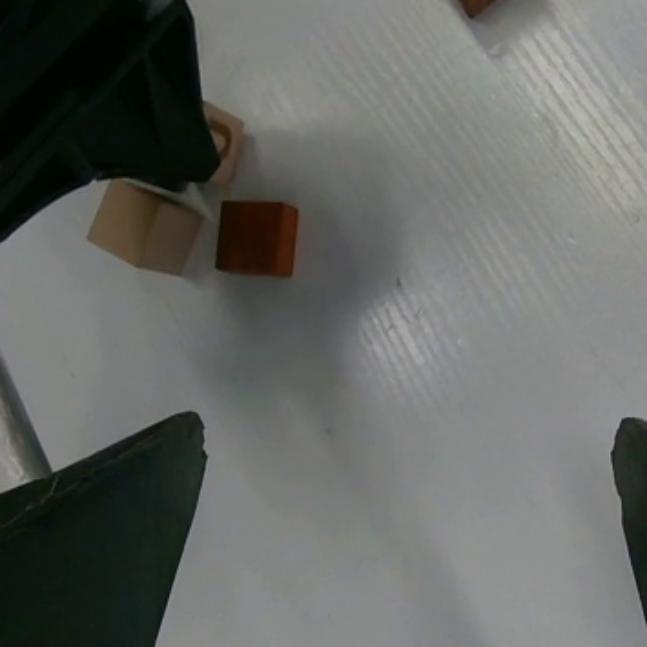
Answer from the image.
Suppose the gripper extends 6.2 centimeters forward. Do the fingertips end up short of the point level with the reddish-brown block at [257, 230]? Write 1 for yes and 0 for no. 1
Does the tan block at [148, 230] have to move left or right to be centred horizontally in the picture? Right
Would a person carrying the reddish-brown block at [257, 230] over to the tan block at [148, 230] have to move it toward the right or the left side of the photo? Left
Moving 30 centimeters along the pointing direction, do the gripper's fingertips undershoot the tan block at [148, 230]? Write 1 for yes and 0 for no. 0
